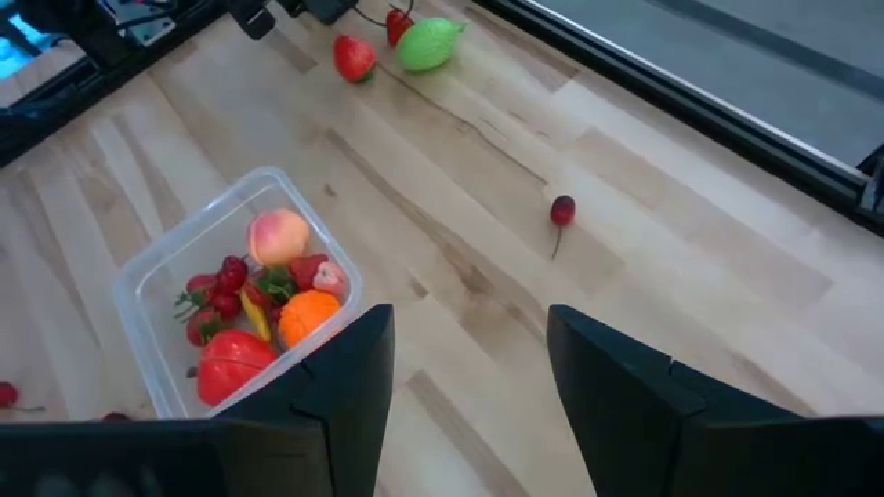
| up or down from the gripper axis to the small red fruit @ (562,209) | down |
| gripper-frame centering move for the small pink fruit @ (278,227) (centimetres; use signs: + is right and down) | -15, 6 |
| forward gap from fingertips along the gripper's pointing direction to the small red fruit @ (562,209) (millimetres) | 265 |
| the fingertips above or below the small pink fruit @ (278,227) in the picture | below |
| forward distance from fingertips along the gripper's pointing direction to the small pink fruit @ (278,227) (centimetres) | 27 |
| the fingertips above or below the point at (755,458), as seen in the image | above |
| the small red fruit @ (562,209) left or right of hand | right |
